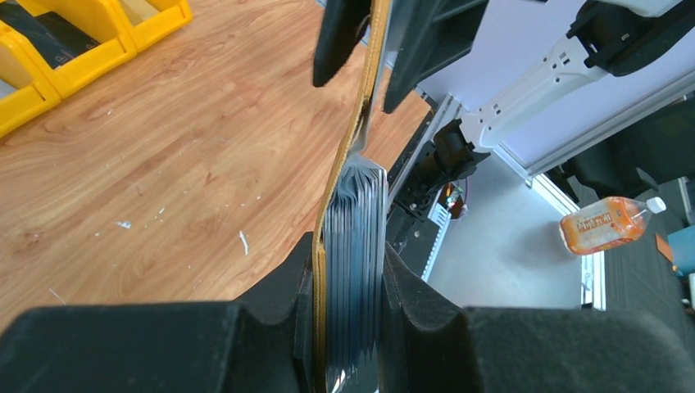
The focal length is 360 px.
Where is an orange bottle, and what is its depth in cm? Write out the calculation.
Pixel: (606, 225)
Edge pixels: (606, 198), (621, 244)
Size in pixels = √((621 − 606)² + (244 − 198)²) = 48 px
True size ≈ 10.4 cm
Distance = focal length × true size ÷ size in pixels = 360 × 10.4 ÷ 48 = 78.0 cm
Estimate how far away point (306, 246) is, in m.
0.130
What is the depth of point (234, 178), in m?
0.500
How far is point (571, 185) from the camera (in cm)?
254.8
